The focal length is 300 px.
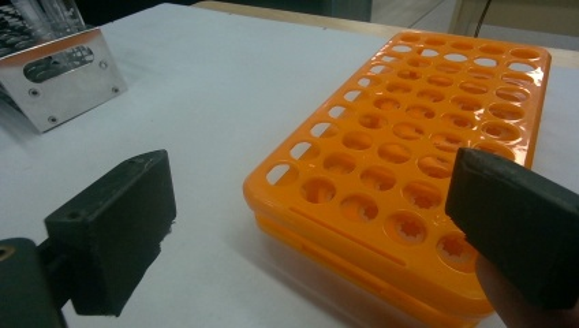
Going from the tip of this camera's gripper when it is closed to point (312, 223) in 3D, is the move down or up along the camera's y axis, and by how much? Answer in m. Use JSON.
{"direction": "down", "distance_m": 0.021}

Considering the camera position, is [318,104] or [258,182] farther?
[318,104]

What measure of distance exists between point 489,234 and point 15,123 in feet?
1.40

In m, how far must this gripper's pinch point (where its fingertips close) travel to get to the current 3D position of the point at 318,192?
0.05

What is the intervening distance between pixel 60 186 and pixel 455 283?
0.926 feet

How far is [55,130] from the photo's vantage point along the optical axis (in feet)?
0.99

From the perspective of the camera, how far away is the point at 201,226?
0.656ft

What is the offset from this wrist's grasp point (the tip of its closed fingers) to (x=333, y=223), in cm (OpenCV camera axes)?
(1.2, 2.1, 2.4)

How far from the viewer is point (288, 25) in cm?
46.7

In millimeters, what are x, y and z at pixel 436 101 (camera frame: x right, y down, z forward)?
(103, -43, 206)

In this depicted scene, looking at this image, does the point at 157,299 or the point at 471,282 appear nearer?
the point at 471,282

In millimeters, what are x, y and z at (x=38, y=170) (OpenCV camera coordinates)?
(-220, 6, 259)

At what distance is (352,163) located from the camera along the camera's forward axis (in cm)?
16.4

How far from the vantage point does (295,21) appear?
52.9 cm

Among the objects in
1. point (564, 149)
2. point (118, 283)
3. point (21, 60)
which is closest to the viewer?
point (118, 283)

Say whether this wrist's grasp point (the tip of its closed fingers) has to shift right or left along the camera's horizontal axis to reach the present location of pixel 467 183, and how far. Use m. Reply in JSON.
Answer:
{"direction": "right", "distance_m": 0.036}

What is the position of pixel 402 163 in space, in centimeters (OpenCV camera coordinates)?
(6.2, 0.0, 16.3)

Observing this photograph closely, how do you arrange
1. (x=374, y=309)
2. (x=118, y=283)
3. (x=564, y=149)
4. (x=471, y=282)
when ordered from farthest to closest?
(x=564, y=149) → (x=374, y=309) → (x=471, y=282) → (x=118, y=283)

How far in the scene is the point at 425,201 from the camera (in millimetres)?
144

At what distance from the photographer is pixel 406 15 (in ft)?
7.80

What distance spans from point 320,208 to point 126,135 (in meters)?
0.23

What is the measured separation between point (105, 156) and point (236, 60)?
0.20 meters

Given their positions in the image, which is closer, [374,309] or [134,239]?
[134,239]

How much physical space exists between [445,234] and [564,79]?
28.8cm

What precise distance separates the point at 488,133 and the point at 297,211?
0.418 ft

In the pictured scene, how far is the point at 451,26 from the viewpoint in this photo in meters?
1.37

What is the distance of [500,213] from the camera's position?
6.6cm
